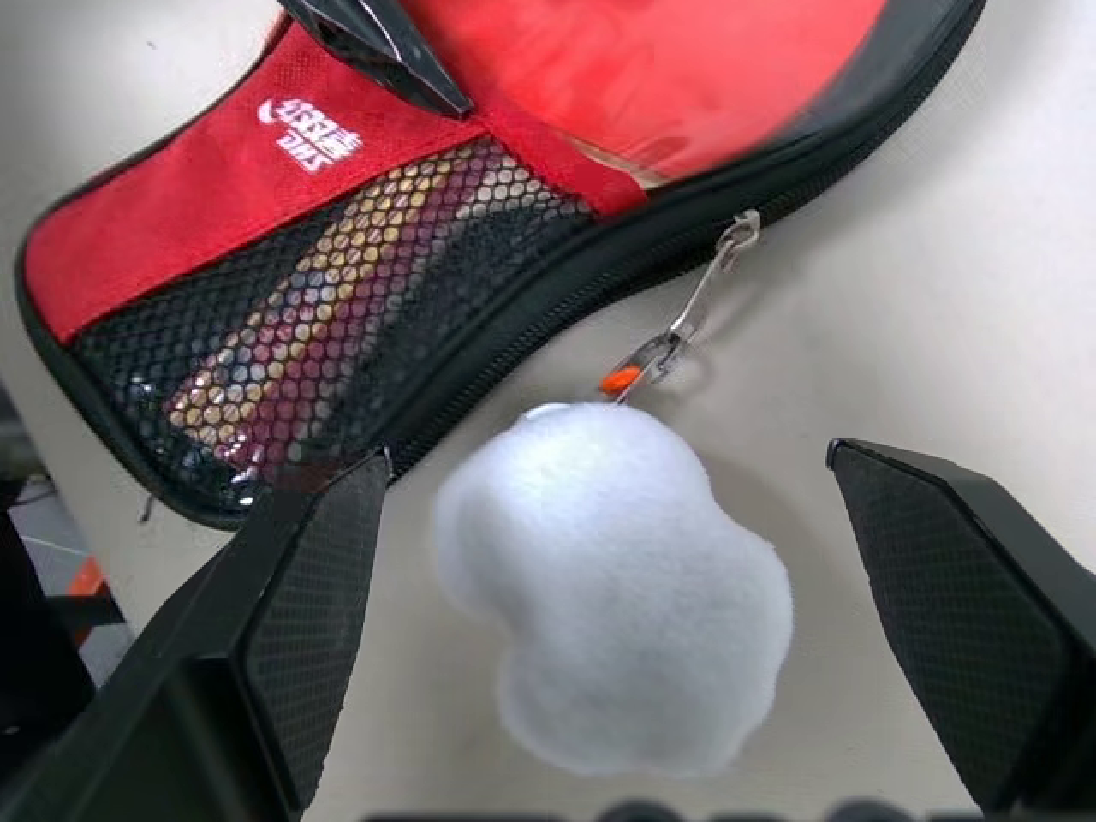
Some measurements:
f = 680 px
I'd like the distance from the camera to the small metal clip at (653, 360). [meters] I'd say 0.147 m.
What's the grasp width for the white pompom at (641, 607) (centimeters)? That'd be about 5.9 cm.
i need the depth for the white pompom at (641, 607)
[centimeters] The camera is 9.5 cm from the white pompom at (641, 607).
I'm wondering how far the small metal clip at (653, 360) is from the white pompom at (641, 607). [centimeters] The distance is about 6.5 cm.
